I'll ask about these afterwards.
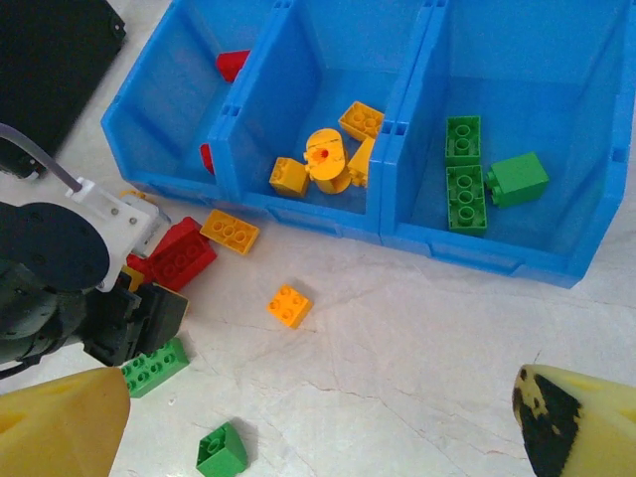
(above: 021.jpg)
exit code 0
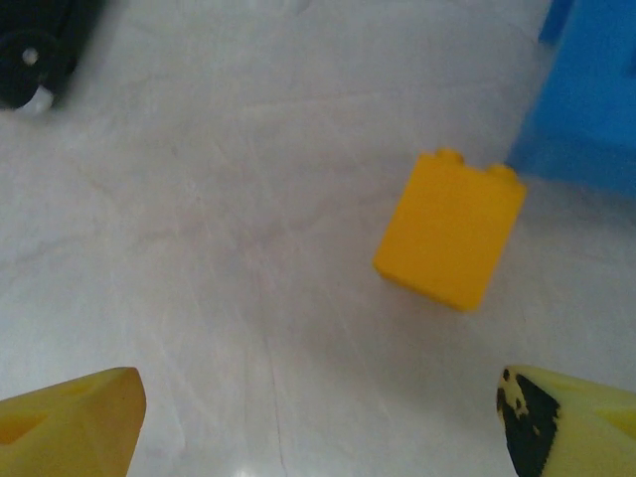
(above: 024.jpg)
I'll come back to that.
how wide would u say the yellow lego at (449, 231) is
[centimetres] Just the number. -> 3.1
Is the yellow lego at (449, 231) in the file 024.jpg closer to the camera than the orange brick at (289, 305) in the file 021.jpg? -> Yes.
